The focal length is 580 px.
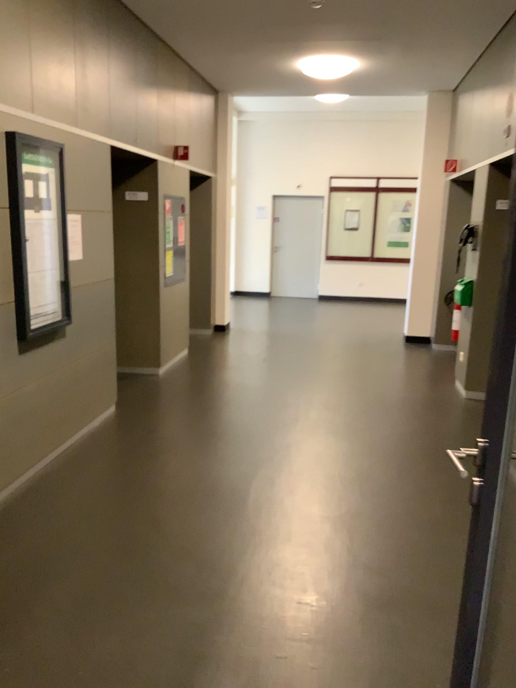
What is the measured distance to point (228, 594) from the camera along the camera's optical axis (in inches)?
96.7

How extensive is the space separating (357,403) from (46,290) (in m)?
2.69

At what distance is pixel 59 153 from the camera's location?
350cm

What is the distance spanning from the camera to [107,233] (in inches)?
176

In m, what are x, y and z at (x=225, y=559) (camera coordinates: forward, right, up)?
(2.70, -0.15, -1.04)

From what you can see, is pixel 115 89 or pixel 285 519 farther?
pixel 115 89

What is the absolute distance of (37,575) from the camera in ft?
8.33

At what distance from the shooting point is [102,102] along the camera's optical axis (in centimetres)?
417

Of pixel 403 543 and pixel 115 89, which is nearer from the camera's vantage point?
pixel 403 543

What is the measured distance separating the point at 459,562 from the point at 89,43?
3873 millimetres

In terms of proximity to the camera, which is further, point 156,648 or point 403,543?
point 403,543

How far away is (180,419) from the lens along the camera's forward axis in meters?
4.52

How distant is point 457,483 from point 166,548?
1.85 m

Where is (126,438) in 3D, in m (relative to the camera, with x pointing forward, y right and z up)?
(4.16, -0.94, -0.73)

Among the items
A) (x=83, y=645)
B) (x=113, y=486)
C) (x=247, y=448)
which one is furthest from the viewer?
(x=247, y=448)

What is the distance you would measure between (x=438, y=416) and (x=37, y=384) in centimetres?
302

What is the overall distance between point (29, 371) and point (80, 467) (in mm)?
711

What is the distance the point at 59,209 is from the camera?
11.5ft

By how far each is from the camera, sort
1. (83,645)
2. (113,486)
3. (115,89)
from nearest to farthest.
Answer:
(83,645), (113,486), (115,89)

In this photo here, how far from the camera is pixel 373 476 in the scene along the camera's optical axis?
143 inches

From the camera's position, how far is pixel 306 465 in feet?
12.3

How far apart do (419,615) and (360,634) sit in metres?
0.29

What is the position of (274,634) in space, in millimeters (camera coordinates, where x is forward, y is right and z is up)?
(2230, 66, -1149)
